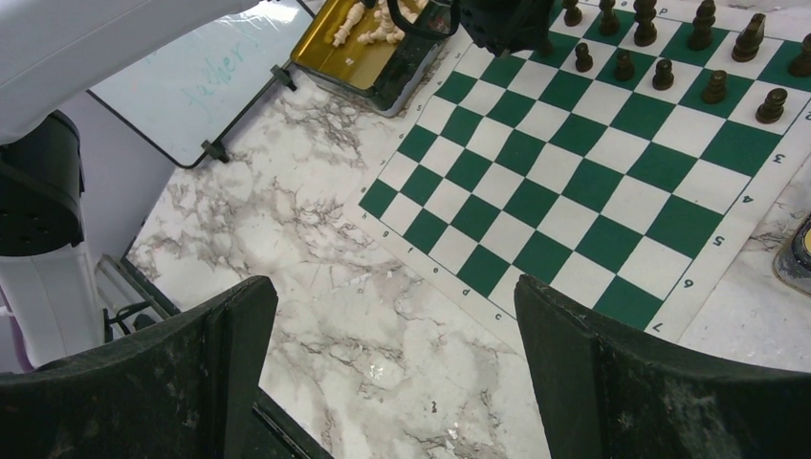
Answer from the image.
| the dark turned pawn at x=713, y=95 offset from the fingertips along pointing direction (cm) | 20.5 |
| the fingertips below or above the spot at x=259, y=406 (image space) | above |
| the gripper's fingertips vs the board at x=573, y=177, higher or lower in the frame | lower |
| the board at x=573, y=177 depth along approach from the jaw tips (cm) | 18.6 |
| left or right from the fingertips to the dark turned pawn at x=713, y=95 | right |
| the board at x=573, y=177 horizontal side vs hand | right |
